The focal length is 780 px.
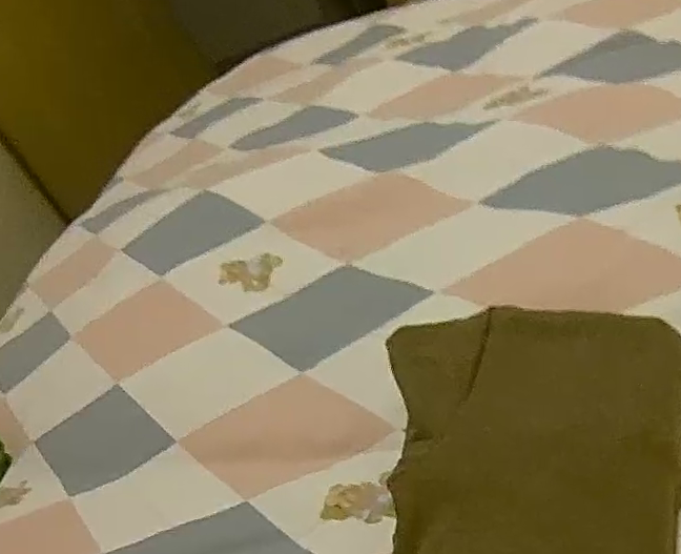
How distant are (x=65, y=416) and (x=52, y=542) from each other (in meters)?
0.188

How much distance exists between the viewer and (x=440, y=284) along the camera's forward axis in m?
0.683

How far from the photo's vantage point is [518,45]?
99.9 cm

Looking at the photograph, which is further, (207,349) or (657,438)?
(207,349)

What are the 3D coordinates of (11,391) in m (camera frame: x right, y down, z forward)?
(-0.427, 0.126, 0.949)

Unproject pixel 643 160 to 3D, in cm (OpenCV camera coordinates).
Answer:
(27.4, -11.7, 69.1)

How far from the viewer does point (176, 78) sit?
2514 mm

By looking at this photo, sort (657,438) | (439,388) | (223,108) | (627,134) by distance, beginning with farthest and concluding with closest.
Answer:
(223,108)
(627,134)
(439,388)
(657,438)

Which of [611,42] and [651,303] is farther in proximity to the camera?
[611,42]

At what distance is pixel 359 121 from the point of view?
1043 mm

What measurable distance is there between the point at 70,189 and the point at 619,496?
6.609 feet

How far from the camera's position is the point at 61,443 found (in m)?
0.813

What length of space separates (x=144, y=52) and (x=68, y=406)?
1.817m

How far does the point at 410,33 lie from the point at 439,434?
88.0 centimetres

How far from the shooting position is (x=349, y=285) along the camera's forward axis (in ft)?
2.476

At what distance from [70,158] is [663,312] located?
1946 mm

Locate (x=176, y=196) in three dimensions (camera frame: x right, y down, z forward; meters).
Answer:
(-0.216, -0.111, 1.023)

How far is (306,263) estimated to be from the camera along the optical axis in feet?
2.670

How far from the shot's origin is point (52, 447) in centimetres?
82.0

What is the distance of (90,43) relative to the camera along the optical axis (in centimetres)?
224.2

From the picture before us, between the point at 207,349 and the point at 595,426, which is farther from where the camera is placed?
the point at 207,349

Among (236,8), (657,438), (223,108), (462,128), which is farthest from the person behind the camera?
(236,8)

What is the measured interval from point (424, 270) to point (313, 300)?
11.7 cm
